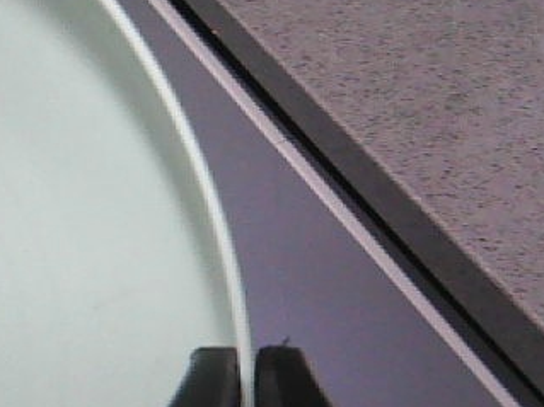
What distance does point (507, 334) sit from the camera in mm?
393

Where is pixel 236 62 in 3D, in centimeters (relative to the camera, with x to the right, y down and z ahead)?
(-2.9, -11.5, 67.9)

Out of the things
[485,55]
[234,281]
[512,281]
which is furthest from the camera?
[485,55]

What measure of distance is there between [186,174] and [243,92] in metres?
0.53

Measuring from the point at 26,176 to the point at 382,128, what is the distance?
36.4cm

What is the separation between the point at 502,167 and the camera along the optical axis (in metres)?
0.45

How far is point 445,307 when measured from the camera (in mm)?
457

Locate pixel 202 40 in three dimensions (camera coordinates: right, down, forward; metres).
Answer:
(-0.060, -0.140, 0.718)

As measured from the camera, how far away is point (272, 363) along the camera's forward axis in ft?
0.36

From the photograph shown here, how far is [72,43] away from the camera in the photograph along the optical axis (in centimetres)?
13.7

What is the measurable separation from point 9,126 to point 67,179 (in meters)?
0.01

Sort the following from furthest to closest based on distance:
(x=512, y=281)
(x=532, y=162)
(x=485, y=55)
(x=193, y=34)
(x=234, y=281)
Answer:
(x=193, y=34)
(x=485, y=55)
(x=532, y=162)
(x=512, y=281)
(x=234, y=281)

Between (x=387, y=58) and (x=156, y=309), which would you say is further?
(x=387, y=58)

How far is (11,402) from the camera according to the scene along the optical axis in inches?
5.51

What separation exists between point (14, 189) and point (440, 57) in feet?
1.45

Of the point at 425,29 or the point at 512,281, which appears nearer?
the point at 512,281

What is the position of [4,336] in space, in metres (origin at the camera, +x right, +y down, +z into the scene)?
(-0.045, 0.022, 0.141)

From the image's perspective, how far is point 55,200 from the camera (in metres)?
0.14

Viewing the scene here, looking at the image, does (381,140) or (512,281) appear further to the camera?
(381,140)

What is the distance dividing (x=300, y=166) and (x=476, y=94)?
125 millimetres

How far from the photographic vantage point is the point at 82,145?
5.43 inches

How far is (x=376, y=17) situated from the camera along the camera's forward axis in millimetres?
591
